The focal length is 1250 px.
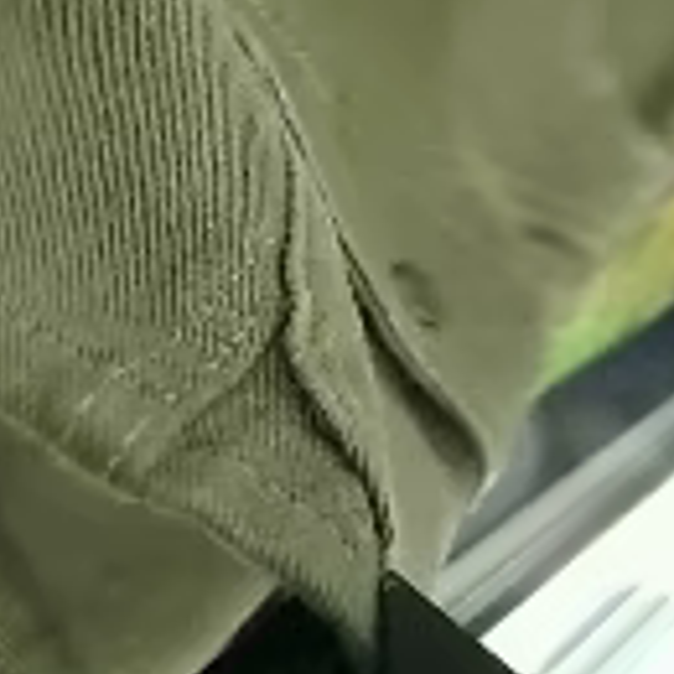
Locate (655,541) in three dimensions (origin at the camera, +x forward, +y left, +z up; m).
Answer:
(0.465, -0.119, -0.077)

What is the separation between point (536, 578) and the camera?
0.41 metres

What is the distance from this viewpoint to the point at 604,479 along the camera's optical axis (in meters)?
0.44

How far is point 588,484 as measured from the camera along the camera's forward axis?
0.43 m

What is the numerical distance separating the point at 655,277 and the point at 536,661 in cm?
14.9

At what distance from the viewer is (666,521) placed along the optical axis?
469 millimetres

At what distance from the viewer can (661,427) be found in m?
0.47

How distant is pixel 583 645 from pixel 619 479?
6.1 centimetres

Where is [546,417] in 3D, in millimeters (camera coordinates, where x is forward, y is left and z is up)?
(416, -70, -27)

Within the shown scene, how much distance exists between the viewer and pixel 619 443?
0.45 m

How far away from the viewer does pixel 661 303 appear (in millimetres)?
466

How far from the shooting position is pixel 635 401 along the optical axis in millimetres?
454

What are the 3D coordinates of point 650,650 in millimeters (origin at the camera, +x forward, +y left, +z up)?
(462, -117, -117)

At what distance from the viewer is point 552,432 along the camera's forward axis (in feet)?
1.37
